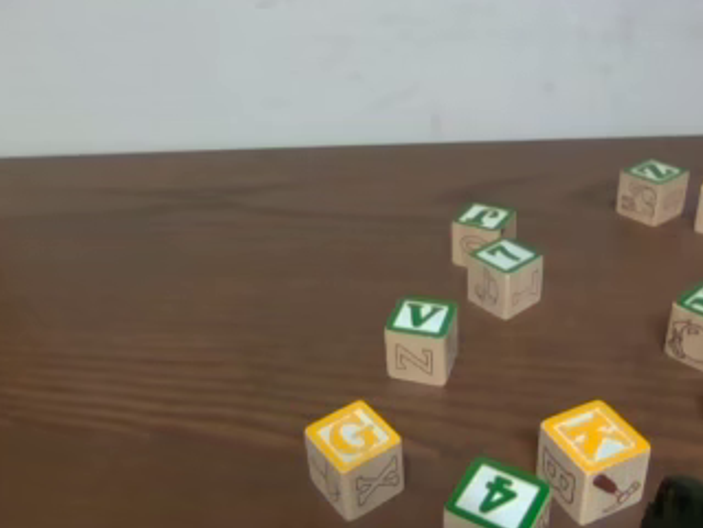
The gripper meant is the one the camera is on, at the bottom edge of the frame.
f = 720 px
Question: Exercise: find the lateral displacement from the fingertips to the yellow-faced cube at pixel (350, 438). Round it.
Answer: Right: 1 inch.

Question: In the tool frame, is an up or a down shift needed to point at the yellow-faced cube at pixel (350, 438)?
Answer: Shift down.

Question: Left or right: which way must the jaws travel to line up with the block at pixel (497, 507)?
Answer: Right.

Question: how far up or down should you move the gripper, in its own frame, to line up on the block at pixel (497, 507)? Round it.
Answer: Shift 5 inches down.

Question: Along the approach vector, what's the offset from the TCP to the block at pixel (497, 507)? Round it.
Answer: ~5 inches.

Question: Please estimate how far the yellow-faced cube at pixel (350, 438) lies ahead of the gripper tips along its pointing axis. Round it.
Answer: ~6 inches.

